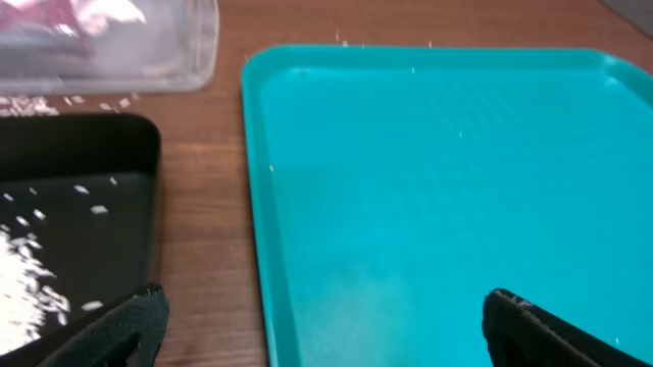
You point straight at the black tray at pixel (64, 152) after moving 148 mm to the left and 8 mm up.
Looking down the gripper's axis, the fingertips are behind the black tray at pixel (64, 152) by 103 mm.
